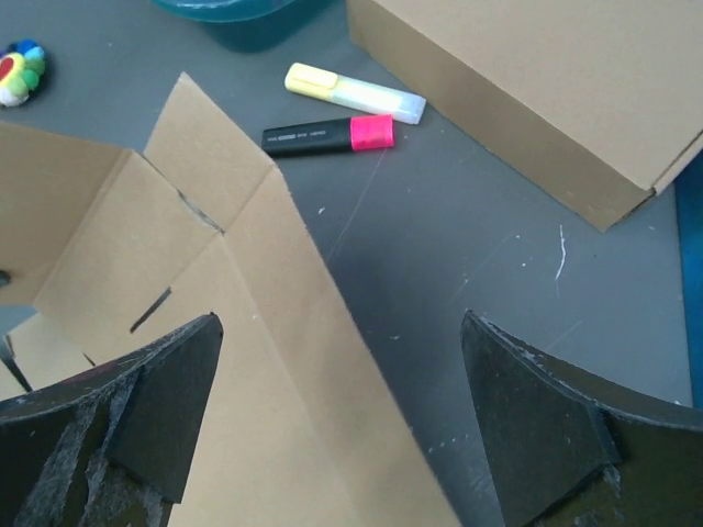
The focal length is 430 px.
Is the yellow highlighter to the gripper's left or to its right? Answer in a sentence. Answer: Relative to the gripper, the yellow highlighter is on the left.
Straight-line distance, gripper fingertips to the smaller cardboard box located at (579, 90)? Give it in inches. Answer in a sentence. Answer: The straight-line distance between the gripper tips and the smaller cardboard box located at (579, 90) is 9.0 inches.
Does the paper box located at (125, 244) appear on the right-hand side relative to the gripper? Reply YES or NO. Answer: NO
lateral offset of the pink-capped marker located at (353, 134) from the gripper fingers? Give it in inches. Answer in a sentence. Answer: The lateral move that lines the hand up with the pink-capped marker located at (353, 134) is 0.2 inches to the right.
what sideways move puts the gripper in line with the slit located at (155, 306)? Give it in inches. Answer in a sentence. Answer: The lateral offset of the slit located at (155, 306) from the gripper fingertips is 4.8 inches to the left.
